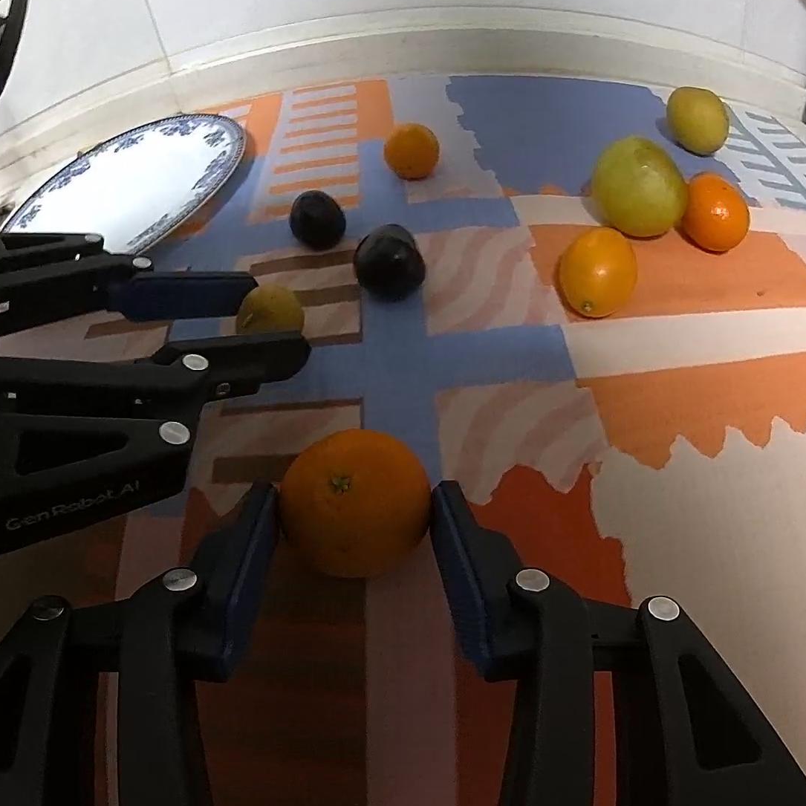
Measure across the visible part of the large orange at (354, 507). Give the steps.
Actual size ≈ 3.8 cm
Endpoints: (354, 429), (354, 576)
Size in pixels = 576 - 429 = 147 px
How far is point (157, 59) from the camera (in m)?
0.322
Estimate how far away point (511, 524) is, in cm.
12.5
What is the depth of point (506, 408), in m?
0.148
